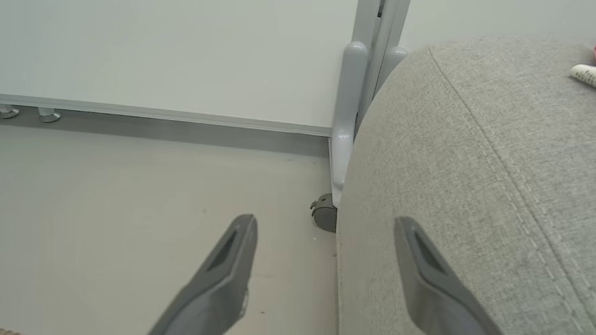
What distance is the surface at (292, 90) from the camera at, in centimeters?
The surface at (292, 90) sits about 61.5 centimeters away.
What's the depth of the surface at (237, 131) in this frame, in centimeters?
Maybe 74.6 centimeters.
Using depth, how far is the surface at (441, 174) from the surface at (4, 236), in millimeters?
About 592 millimeters, straight-line.
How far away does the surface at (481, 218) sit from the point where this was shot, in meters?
Its depth is about 0.146 meters.
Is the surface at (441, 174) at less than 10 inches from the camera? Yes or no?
Yes.
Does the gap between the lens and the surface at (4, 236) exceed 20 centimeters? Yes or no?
Yes.
